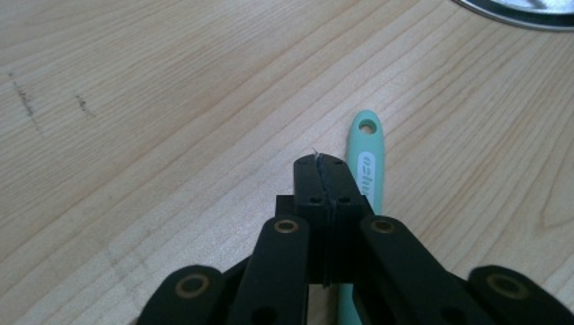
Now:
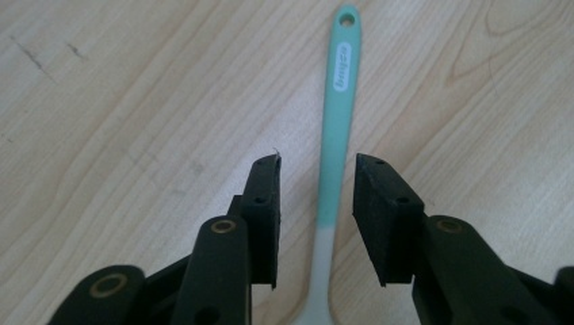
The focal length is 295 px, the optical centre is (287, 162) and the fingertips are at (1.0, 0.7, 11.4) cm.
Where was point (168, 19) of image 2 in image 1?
[206, 92]
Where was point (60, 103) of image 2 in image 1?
[38, 162]
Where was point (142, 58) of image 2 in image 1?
[163, 129]
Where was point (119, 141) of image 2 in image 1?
[100, 229]
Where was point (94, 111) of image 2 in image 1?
[79, 181]
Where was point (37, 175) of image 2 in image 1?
out of view
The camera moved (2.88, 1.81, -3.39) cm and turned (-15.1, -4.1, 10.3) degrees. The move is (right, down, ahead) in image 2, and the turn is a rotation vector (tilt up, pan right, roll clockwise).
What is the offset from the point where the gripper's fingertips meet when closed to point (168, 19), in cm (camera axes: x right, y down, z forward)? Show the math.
In image 1: (206, 92)
Lens distortion: small
With the camera's turn undone = (206, 92) rotated by (15.1, 4.1, -10.3) degrees = (202, 21)
Parallax in x = 202 - 168 = 34 px
Pixels from centre = 202 - 287 = -85 px
Depth = (focal length · move right - pixels from centre · move ahead) / parallax = (295 · 2.88 - (-85) · (-3.39)) / 34 = (849.6 - 288.15) / 34 = 561.45 / 34 = 16.5 cm
Right of the camera = (x - centre x) · depth / focal length = (168 - 287) · 16.5 / 295 = -6.7 cm
Down from the camera = (y - centre y) · depth / focal length = (19 - 162) · 16.5 / 295 = -8.0 cm
From the fingertips = (right, down, depth) - fingertips = (-6.7, -8.0, 16.5) - (1.0, 0.7, 11.4) = (-7.7, -8.7, 5.1) cm
Would closing now pinch that exact spot? no
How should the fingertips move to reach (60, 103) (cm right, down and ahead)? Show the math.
In image 1: (38, 162)
Lens distortion: small
With the camera's turn undone = (38, 162) rotated by (15.1, 4.1, -10.3) degrees = (66, 127)
Parallax in y = 127 - 103 = 24 px
Pixels from centre = 127 - 162 = -35 px
Depth = (focal length · move down - pixels from centre · move ahead) / parallax = (295 · 1.81 - (-35) · (-3.39)) / 24 = (533.95 - 118.65) / 24 = 415.3 / 24 = 17.3 cm
Right of the camera ≈ -13.5 cm
Down from the camera ≈ -3.5 cm
From the fingertips = (right, down, depth) - fingertips = (-13.5, -3.5, 17.3) - (1.0, 0.7, 11.4) = (-14.5, -4.2, 5.9) cm
Would closing now pinch that exact spot? no
